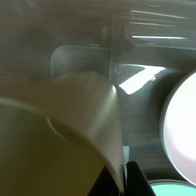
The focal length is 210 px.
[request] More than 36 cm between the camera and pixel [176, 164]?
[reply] No
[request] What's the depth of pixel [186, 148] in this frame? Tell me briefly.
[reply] The z-distance from the camera to pixel [186, 148] is 21 cm.
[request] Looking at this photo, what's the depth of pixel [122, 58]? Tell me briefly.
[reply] The distance between the lens and pixel [122, 58] is 25 cm.
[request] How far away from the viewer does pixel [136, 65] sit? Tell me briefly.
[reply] The camera is separated from pixel [136, 65] by 25 cm.
